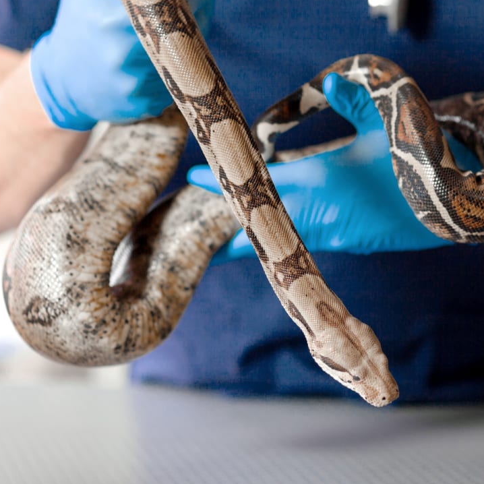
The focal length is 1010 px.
I need to know: is the blue latex glove near <345, 189> over 300 mm from the camera?
Yes

Nearer to camera: pixel <96, 84>, or pixel <234, 52>?
Pixel <96, 84> is nearer the lens.

How far off is pixel <401, 107> from whoever took this picture?
Roughly 617 mm.

What's the distance between the blue latex glove near <345, 189> and pixel <96, 84>?
They're about 173 mm apart.

Measure how far pixel <311, 219> and pixel <234, 52> are from each other.
approx 164 mm

Say the depth of pixel <311, 219>.
The camera is 663 mm from pixel <311, 219>.

